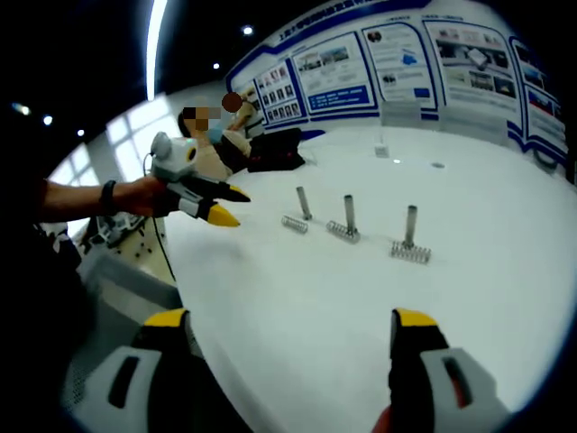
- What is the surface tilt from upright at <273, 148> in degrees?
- 33 degrees
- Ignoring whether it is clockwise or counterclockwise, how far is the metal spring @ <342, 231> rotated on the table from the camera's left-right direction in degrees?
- 51 degrees
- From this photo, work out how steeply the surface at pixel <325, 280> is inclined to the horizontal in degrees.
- 0 degrees
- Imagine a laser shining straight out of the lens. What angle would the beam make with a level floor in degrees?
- 30 degrees
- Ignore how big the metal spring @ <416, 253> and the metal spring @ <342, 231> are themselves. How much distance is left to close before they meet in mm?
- 50 millimeters
